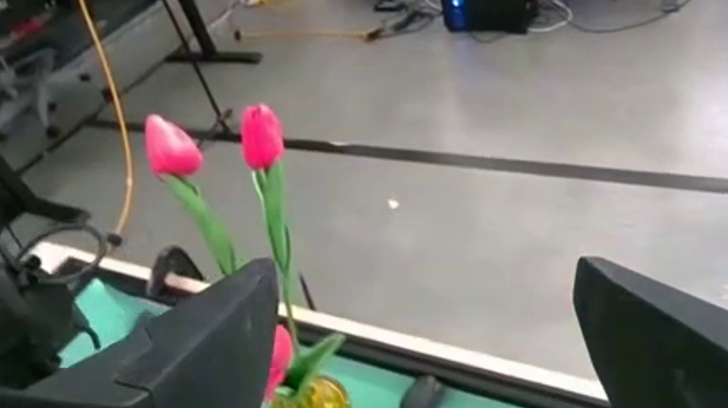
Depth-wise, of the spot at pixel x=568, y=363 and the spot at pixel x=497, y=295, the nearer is the spot at pixel x=568, y=363.
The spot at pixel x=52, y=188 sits 2.7 m from the camera.
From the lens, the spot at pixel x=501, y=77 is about 2.6 m away.
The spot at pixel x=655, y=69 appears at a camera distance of 2.3 m.
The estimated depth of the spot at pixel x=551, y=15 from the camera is 2.9 m.
